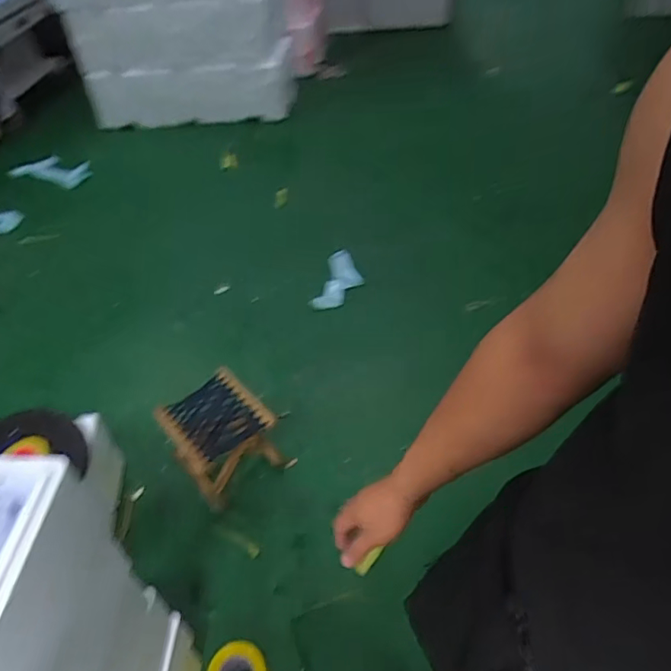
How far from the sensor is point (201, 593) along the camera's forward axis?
1.341 meters

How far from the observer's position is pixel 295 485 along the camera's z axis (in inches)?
62.72

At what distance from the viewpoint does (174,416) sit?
58.93 inches

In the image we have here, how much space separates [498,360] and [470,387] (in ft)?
0.145

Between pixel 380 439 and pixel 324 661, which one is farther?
pixel 380 439

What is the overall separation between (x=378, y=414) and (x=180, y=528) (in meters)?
0.755

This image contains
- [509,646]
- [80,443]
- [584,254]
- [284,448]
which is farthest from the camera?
[284,448]

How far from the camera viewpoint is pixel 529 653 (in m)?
0.391

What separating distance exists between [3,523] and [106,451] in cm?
94.2

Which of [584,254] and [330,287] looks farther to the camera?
[330,287]

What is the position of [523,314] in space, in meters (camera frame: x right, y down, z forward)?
(0.150, -0.017, 0.430)

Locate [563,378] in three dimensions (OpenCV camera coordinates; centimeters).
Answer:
(18.5, 3.6, 43.6)

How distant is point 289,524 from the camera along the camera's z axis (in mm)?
1521

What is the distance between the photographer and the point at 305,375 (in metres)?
1.856

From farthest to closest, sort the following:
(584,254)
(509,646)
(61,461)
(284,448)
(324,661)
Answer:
(284,448) → (324,661) → (61,461) → (509,646) → (584,254)

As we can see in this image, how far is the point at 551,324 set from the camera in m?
0.407

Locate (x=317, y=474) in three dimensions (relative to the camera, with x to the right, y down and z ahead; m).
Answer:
(-0.059, 0.436, 1.634)

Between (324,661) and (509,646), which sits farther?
(324,661)

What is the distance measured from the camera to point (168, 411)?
1.507 metres

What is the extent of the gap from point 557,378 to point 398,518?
254mm

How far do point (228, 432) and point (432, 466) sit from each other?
102.8 cm

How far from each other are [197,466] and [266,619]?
1.437 feet

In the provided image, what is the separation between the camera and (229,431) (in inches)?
58.30
